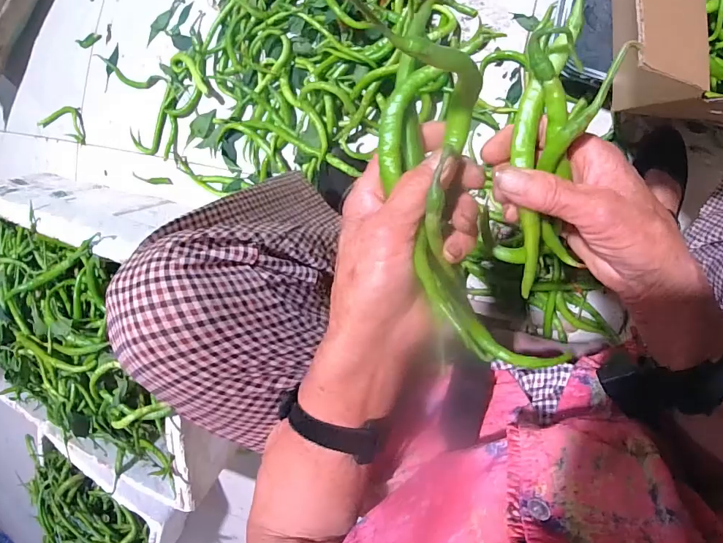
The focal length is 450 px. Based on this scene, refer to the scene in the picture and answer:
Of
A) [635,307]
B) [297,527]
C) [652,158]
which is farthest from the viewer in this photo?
[652,158]

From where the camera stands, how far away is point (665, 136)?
1.687 ft

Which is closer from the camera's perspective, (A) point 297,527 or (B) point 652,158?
(A) point 297,527

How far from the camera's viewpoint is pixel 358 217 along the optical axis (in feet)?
0.839

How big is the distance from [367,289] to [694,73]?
0.276m

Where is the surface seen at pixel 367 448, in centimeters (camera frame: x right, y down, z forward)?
(0.2, 11.8, 28.3)

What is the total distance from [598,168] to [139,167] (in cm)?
75.8

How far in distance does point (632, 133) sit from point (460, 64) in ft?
1.605

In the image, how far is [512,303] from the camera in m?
0.622

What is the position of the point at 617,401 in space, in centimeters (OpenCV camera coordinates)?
(18.0, 9.4, 27.3)

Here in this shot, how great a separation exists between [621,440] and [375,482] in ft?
0.731

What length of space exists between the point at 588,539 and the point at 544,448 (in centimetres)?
6.5

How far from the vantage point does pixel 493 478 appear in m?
0.237

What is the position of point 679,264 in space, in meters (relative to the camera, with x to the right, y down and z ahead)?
(0.176, -0.004, 0.205)

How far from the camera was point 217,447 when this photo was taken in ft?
2.239

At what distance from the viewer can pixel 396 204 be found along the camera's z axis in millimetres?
235

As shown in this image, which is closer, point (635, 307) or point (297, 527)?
point (635, 307)

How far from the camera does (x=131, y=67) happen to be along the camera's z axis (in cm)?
68.4

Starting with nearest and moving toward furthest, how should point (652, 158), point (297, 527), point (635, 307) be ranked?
point (635, 307) < point (297, 527) < point (652, 158)

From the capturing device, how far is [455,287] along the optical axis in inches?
10.55

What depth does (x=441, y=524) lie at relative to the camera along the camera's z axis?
0.224 metres

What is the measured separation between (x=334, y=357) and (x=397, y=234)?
3.15 inches
